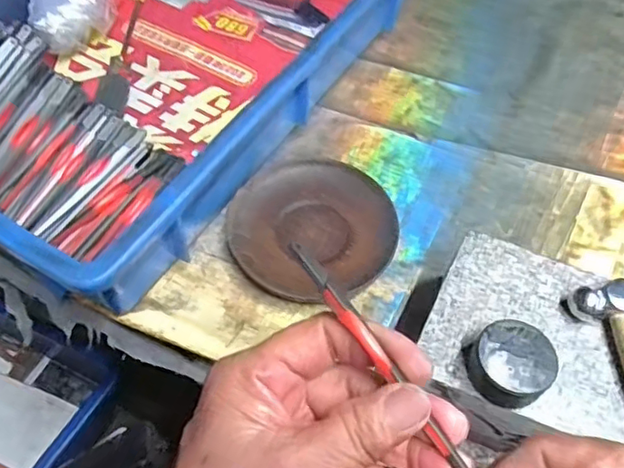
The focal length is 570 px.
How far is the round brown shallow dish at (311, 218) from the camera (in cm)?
39.5
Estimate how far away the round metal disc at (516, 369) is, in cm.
27.4
